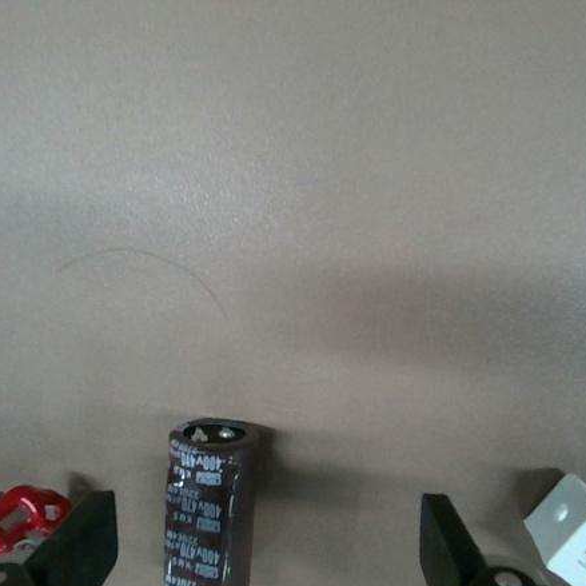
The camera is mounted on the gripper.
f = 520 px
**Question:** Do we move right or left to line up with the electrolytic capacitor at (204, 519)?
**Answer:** left

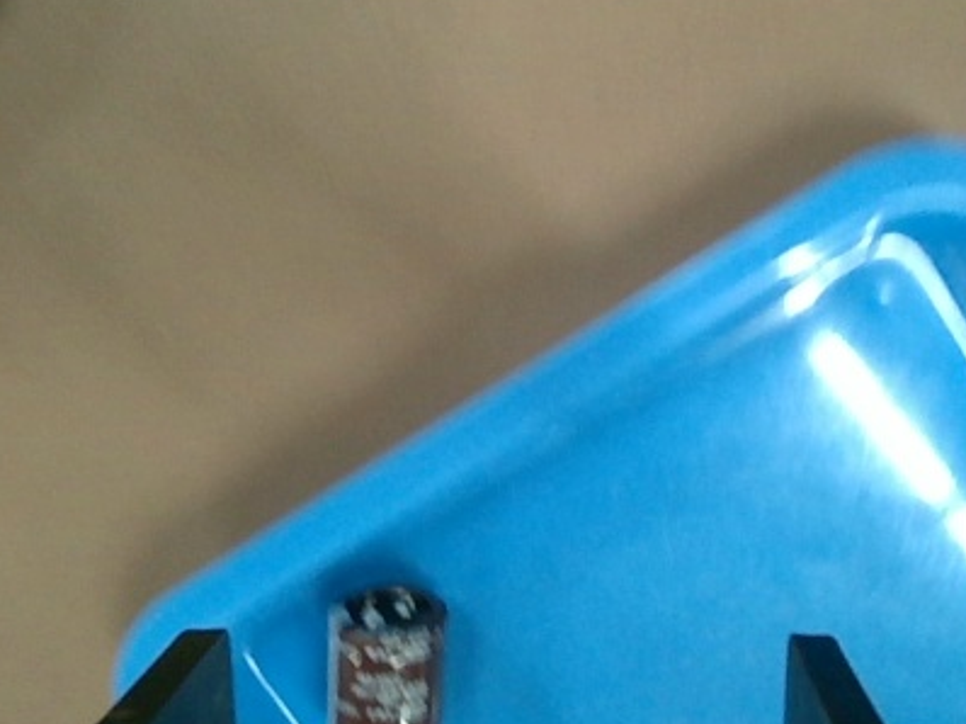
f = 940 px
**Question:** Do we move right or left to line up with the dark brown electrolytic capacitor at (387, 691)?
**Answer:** left

